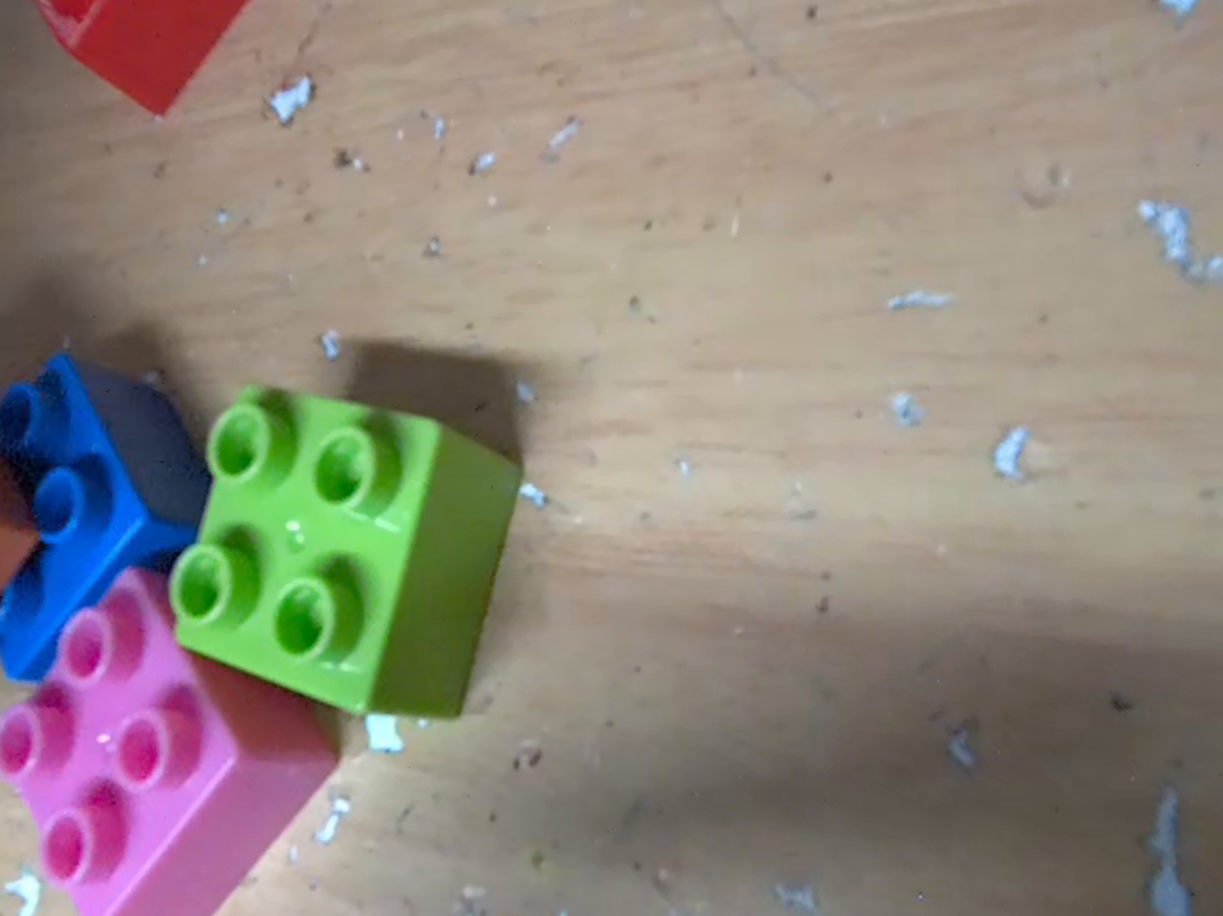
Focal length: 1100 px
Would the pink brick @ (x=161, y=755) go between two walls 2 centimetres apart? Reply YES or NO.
NO

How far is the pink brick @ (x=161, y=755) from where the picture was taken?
Around 13.4 centimetres.

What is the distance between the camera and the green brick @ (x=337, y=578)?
Approximately 12.4 centimetres.

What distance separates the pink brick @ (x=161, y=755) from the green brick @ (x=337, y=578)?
The distance is about 3.2 centimetres.

